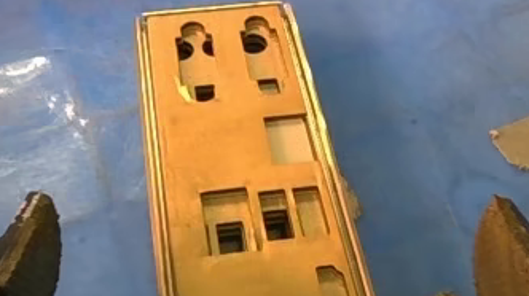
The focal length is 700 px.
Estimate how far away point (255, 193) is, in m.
0.170
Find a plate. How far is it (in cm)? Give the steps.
Pixel: (266, 271)
Edge pixels: (157, 273), (360, 253)
Apparent span = sqrt((360 - 157)**2 + (273 - 253)**2) = 204 px
True span ~ 4.7 cm
Depth = focal length * true span / apparent span = 700 * 4.7 / 204 = 16.1 cm
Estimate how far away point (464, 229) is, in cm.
18.1
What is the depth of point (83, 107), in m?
0.204
